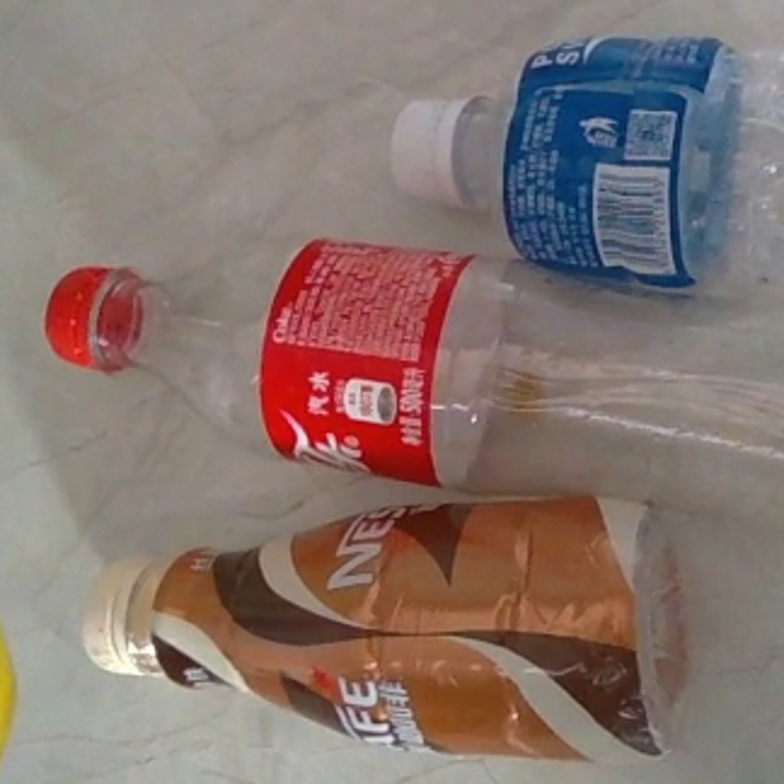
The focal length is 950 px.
[request] From the camera, how far is the red cap @ (x=81, y=325)? Answer in millimeters.
[reply] 271 millimetres
[request] Is the gripper lined up with the label @ (x=356, y=323) to within 32 millimetres? Write 1 for yes and 0 for no.
[reply] 0
[request] Forward gap along the gripper's axis between gripper tips and the label @ (x=356, y=323)? Answer in millimeters.
[reply] 136 millimetres
